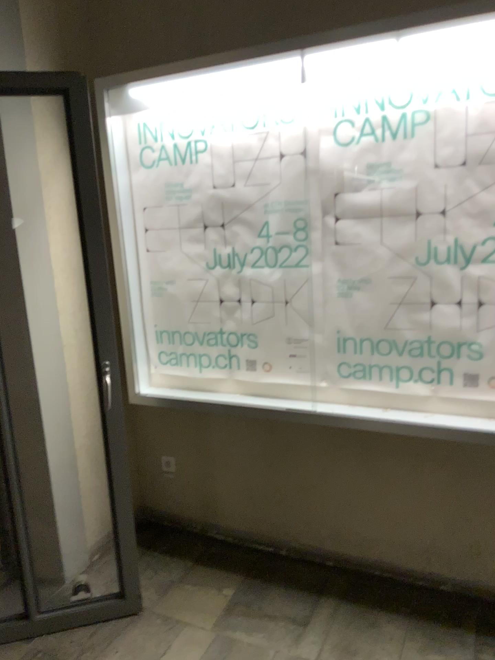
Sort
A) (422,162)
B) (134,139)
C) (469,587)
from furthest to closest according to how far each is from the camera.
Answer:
(134,139) → (469,587) → (422,162)

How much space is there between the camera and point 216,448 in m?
2.67

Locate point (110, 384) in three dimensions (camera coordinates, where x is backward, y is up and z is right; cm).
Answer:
(-207, -23, -52)

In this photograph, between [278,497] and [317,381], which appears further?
[278,497]

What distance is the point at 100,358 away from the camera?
205 centimetres

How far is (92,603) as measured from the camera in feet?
7.19

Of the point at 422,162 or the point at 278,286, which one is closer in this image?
the point at 422,162

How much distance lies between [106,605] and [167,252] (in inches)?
60.4

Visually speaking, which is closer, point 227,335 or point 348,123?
point 348,123

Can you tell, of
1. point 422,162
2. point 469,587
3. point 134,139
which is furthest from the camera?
point 134,139

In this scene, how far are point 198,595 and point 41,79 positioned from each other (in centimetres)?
213

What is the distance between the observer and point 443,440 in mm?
2189

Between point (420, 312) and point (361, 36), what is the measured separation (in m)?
1.04

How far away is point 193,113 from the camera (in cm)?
230

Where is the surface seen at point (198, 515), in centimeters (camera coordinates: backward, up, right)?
(-280, -100, -25)

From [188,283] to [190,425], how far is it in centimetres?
73

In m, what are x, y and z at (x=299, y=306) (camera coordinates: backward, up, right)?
(-2.31, 0.07, 0.23)

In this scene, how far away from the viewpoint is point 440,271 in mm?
2039

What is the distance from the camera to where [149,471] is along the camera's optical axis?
2891 mm

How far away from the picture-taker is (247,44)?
222 cm

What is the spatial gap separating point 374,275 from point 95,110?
1.47 meters

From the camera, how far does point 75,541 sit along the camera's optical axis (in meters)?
2.52

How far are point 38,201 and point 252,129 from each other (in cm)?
92
